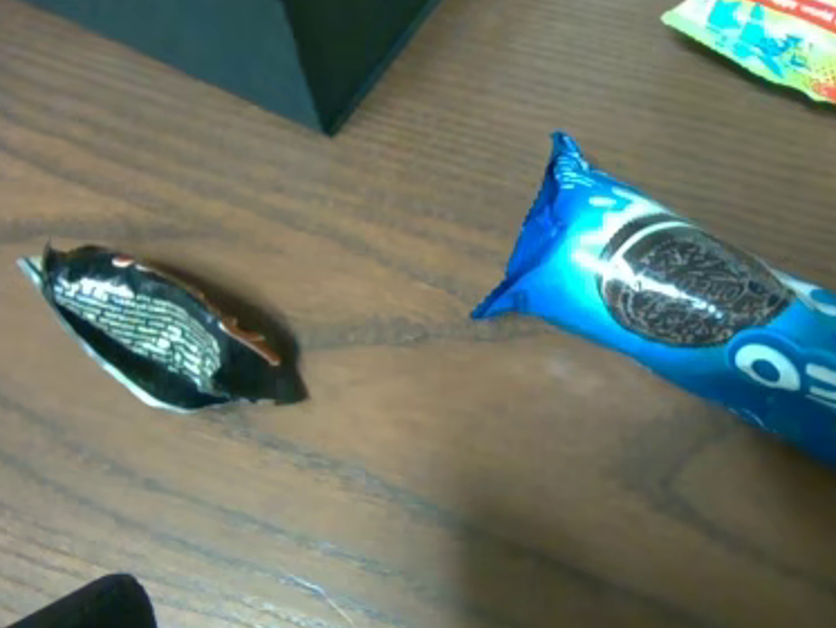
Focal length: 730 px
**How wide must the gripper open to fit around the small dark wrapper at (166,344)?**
Something like 3.3 cm.

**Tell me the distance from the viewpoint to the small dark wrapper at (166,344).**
It's roughly 19.1 cm from the lens.

